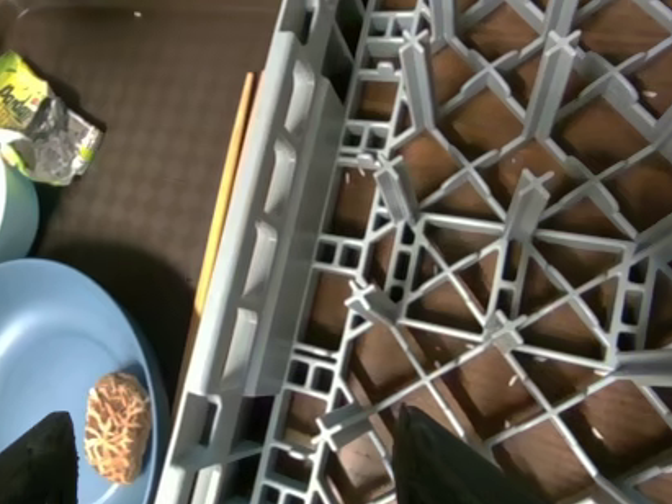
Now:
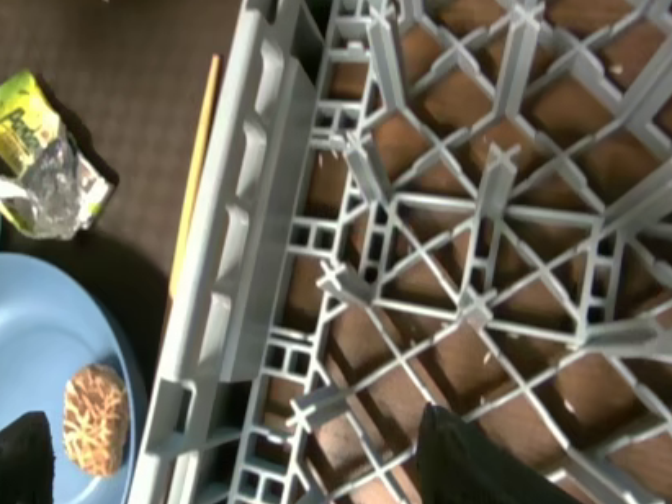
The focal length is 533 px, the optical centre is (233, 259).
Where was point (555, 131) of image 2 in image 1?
[586, 155]
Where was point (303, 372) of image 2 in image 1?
[325, 388]
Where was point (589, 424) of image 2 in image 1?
[618, 453]
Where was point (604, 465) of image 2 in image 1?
[633, 495]
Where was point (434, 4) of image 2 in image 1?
[464, 25]
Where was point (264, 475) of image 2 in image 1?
[284, 491]
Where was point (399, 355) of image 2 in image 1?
[424, 376]
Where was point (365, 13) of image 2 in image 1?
[396, 35]
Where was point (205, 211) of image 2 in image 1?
[234, 229]
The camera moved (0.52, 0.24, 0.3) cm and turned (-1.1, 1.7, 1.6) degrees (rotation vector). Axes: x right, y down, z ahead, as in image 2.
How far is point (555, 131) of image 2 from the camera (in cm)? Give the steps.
In image 1: (586, 155)
Lens distortion: small
Corrected for the turn = (586, 155) rotated by (1.1, -1.7, -1.6) degrees = (562, 137)
Disparity in x = 562 − 555 = 7 px, too small to triangulate
Estimated depth ≈ 25.9 cm
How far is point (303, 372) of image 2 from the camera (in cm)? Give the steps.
In image 1: (325, 388)
Lens distortion: small
Corrected for the turn = (325, 388) rotated by (1.1, -1.7, -1.6) degrees = (312, 374)
Disparity in x = 312 − 303 = 9 px, too small to triangulate
Estimated depth ≈ 28.1 cm
